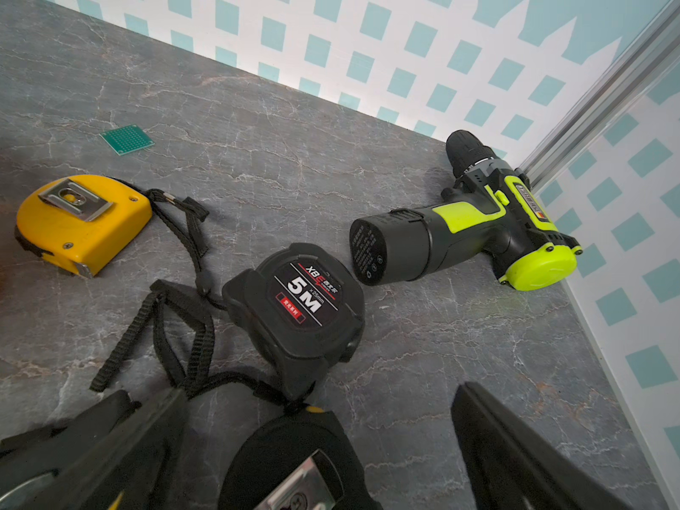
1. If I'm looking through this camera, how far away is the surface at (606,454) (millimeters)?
213 mm.
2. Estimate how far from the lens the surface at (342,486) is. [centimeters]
12.1 cm.
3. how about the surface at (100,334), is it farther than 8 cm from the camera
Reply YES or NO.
YES.
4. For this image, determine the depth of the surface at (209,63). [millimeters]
351 mm.
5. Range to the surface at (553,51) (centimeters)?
37.6 cm.
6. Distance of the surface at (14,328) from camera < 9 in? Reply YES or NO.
YES.
